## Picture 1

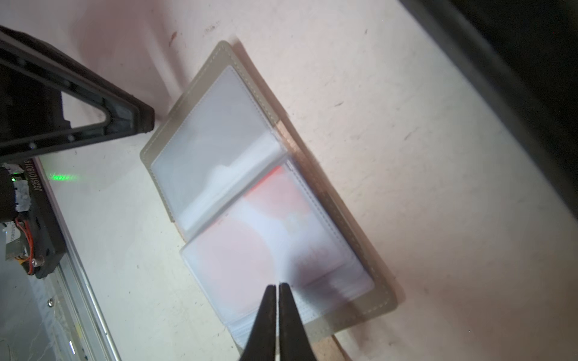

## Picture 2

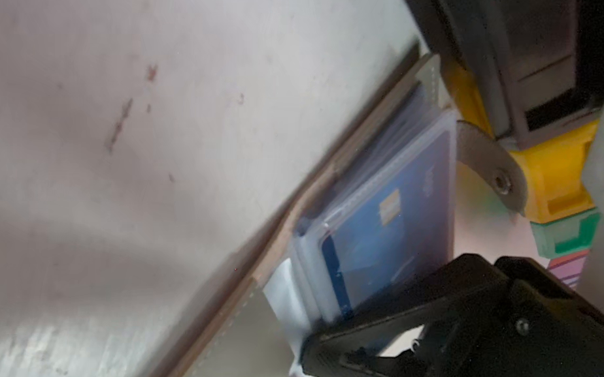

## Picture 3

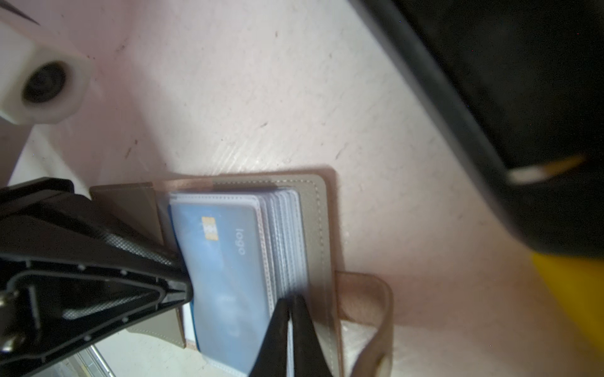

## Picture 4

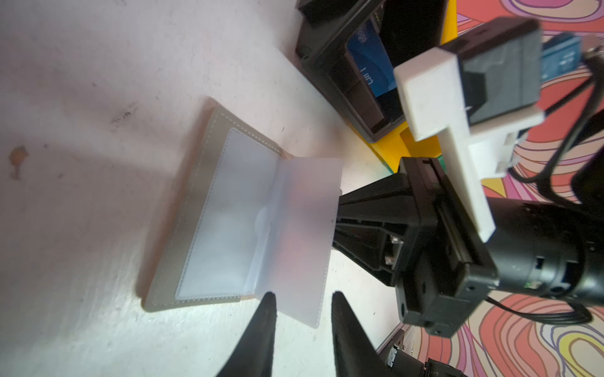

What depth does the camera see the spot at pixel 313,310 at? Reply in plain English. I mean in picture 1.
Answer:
The spot at pixel 313,310 sits 10.9 cm from the camera.
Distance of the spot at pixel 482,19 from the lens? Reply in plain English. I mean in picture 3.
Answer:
Relative to the camera, the spot at pixel 482,19 sits at a depth of 5.3 cm.
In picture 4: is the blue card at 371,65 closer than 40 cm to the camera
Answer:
yep
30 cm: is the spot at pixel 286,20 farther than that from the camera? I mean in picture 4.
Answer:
nope
